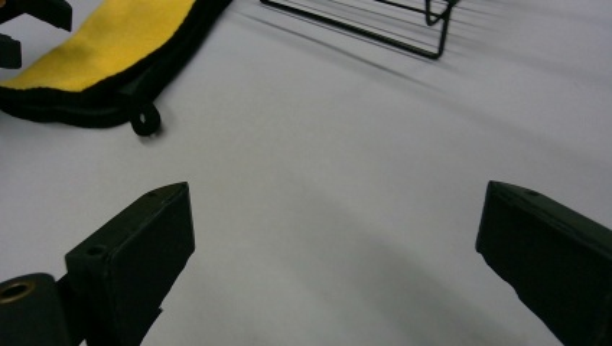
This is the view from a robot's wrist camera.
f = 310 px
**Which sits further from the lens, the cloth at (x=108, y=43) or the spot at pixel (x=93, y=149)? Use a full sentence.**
Depth comparison of the spot at pixel (x=93, y=149) and the cloth at (x=108, y=43): the farther is the cloth at (x=108, y=43).

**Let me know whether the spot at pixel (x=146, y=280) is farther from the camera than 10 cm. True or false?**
False

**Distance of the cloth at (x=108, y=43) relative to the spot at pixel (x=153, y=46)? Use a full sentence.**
The distance of the spot at pixel (x=153, y=46) from the cloth at (x=108, y=43) is about 5.9 cm.

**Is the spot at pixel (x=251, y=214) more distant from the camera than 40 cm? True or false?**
False

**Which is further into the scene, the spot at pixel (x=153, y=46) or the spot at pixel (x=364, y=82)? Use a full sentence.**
Of the spot at pixel (x=153, y=46) and the spot at pixel (x=364, y=82), the one sitting further away is the spot at pixel (x=153, y=46).

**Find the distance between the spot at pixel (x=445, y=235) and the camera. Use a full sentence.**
The spot at pixel (x=445, y=235) appears at a camera distance of 14.7 cm.

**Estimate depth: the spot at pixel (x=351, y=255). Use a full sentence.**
The spot at pixel (x=351, y=255) sits 15.0 cm from the camera.

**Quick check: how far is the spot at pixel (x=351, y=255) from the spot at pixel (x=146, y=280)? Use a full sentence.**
The distance from the spot at pixel (x=351, y=255) to the spot at pixel (x=146, y=280) is 10.1 cm.

